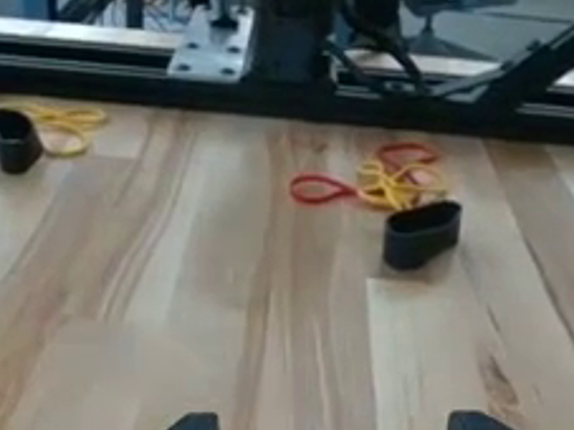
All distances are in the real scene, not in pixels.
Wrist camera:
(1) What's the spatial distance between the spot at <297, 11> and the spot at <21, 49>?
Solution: The distance from the spot at <297, 11> to the spot at <21, 49> is 21.3 cm.
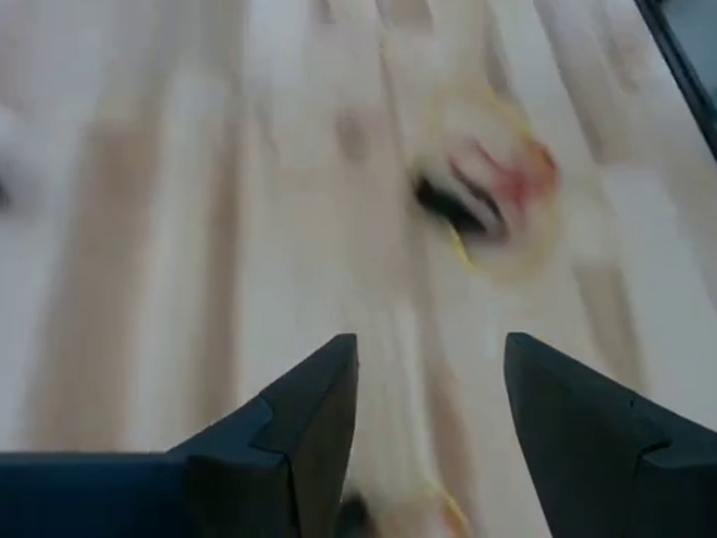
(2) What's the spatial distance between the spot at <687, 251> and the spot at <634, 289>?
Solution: The distance from the spot at <687, 251> to the spot at <634, 289> is 5.0 cm.
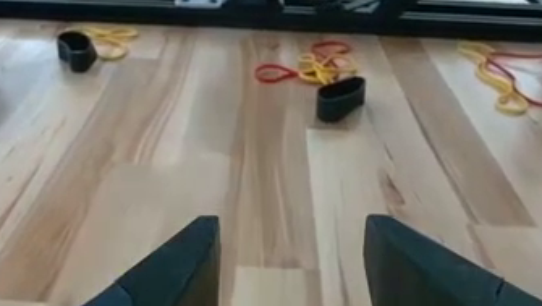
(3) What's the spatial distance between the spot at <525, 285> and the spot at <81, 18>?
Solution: The distance from the spot at <525, 285> to the spot at <81, 18> is 48.3 cm.
